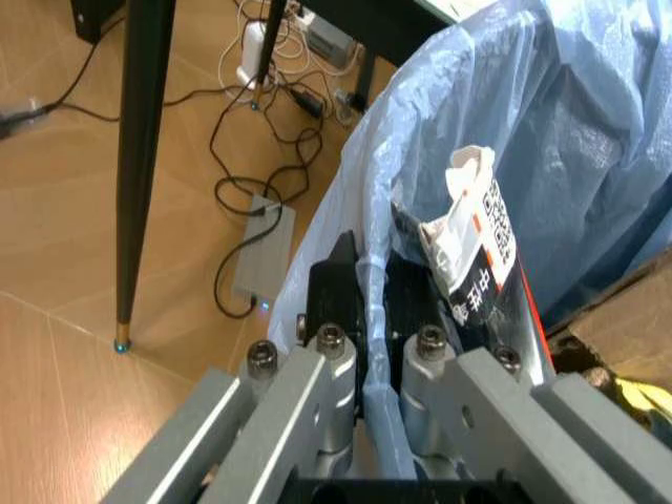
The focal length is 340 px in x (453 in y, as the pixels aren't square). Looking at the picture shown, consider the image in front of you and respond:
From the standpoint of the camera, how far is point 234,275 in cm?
94.1

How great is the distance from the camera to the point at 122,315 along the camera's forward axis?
0.679 meters

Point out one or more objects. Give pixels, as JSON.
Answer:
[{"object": "puffy light-blue bag", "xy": [546, 126]}]

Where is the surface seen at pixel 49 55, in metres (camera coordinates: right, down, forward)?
(-0.871, -0.456, 1.033)

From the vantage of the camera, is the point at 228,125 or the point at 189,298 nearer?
the point at 189,298

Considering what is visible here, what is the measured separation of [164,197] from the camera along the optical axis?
3.179 ft

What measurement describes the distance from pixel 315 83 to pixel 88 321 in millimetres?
1055

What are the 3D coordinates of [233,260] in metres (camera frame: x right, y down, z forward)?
(-0.286, 0.013, 0.960)

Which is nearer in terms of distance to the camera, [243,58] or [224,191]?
[224,191]

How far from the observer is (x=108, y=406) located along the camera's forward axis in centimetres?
71.6

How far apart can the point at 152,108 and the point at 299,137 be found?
88.8cm

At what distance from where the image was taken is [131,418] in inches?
28.42

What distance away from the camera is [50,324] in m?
0.741

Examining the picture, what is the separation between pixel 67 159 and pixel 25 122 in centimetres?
13.4

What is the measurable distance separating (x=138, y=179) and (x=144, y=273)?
44.4 cm

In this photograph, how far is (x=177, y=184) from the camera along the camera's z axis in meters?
1.005

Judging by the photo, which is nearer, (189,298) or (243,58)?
(189,298)

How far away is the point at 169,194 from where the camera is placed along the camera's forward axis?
3.211ft
